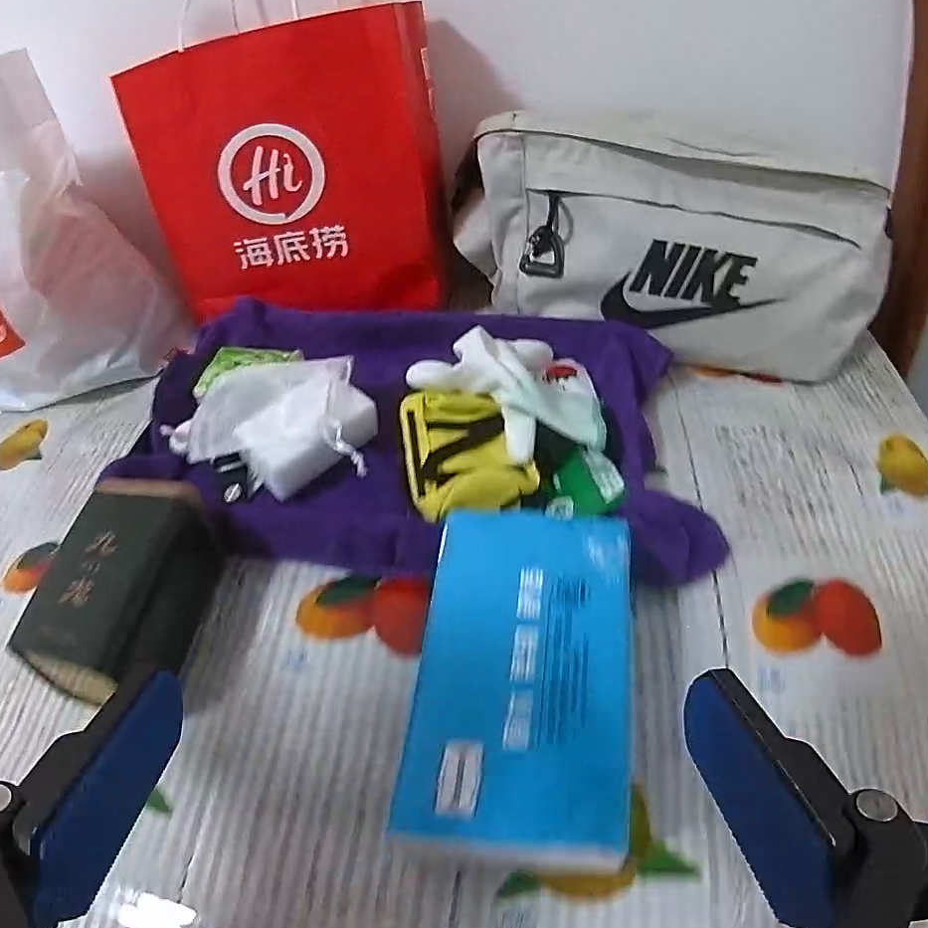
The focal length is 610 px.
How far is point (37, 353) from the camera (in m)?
0.44
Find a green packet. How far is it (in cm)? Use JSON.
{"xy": [231, 357], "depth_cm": 43.9}
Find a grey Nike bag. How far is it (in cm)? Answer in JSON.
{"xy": [750, 259], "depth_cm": 37.4}
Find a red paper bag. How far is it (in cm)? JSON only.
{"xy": [285, 146], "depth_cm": 39.0}
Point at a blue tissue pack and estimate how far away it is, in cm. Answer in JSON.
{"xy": [518, 739], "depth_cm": 21.0}
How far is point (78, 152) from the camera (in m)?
0.48
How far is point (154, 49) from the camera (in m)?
0.41
